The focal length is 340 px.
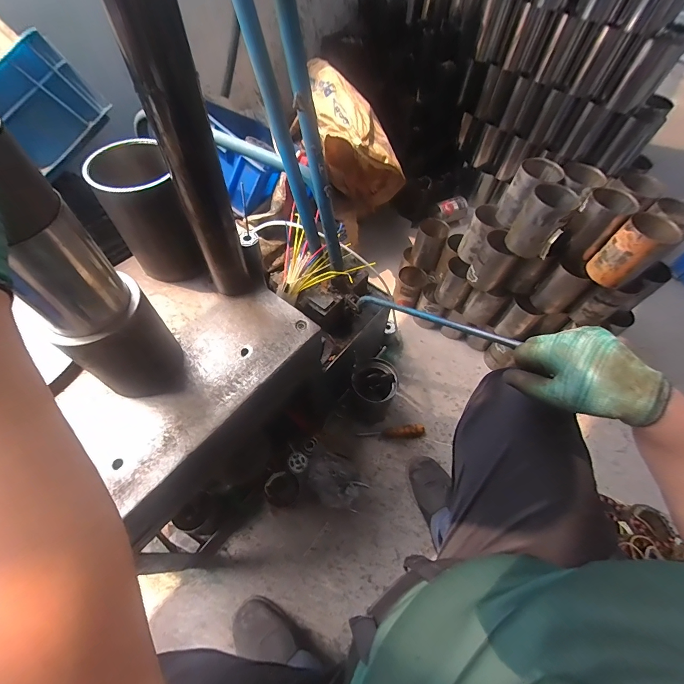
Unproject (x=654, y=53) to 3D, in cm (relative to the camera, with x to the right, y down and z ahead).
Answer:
(85.3, -78.6, 92.1)

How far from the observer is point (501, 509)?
0.474 m

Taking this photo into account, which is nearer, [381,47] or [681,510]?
[681,510]

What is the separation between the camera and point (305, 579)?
75.5 cm

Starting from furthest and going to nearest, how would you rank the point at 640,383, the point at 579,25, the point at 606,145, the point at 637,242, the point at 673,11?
1. the point at 606,145
2. the point at 579,25
3. the point at 673,11
4. the point at 637,242
5. the point at 640,383

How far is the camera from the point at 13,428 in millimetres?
178

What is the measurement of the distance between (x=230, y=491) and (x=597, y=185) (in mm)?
1082

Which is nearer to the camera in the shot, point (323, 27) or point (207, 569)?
point (207, 569)

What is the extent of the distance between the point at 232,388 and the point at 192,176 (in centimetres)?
29.3

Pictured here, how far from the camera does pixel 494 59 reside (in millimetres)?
1154

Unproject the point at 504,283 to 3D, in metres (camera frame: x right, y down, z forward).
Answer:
(0.425, -0.153, 0.881)

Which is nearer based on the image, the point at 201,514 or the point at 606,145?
the point at 201,514

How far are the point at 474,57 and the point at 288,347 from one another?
1304mm

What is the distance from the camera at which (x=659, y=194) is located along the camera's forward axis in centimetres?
74.0

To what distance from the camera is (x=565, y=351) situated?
36.2 cm

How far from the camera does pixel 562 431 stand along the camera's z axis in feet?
1.454

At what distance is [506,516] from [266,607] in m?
0.547

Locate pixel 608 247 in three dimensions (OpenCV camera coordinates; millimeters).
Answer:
(555, -196, 702)

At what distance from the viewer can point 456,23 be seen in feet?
3.772

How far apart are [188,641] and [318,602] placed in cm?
27.5

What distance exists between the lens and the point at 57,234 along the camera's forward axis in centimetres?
31.5

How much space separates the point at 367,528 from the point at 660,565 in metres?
0.630

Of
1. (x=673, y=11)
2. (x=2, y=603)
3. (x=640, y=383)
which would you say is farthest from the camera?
(x=673, y=11)
